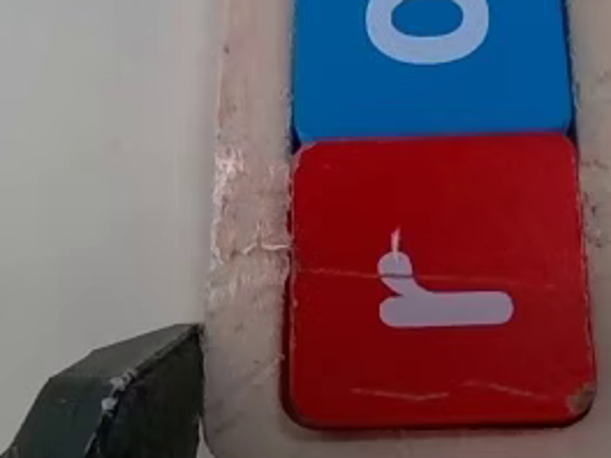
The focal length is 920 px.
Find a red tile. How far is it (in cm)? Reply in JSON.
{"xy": [438, 308], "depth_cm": 9.2}
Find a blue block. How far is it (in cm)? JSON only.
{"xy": [429, 17], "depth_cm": 10.3}
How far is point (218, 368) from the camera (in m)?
0.098
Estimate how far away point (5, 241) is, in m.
0.105
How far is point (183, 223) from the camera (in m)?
0.106
